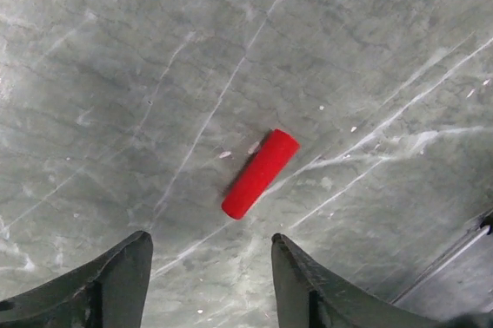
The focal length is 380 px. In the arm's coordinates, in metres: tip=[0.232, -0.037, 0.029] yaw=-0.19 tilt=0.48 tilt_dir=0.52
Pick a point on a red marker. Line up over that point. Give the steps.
Red marker: pixel (276, 152)
Where the gripper would land: (193, 210)
Gap right in the picture: about 0.033 m
Gap up in the picture: about 0.028 m
Picture right, in the arm's axes = (cos(yaw), sin(yaw)) = (cos(-0.19), sin(-0.19)) = (0.982, -0.189)
Picture up, in the arm's axes = (-sin(yaw), cos(yaw)) = (0.189, 0.982)
Move = gap right * picture right + gap up * picture up = 0.033 * (0.982, -0.189) + 0.028 * (0.189, 0.982) = (0.038, 0.021) m
New position = tip + move = (0.232, -0.037) + (0.038, 0.021) = (0.270, -0.016) m
Length of the move = sqrt(0.038^2 + 0.021^2) = 0.043 m
Lined up already (within 0.02 m)? 0.043 >= 0.02, so no
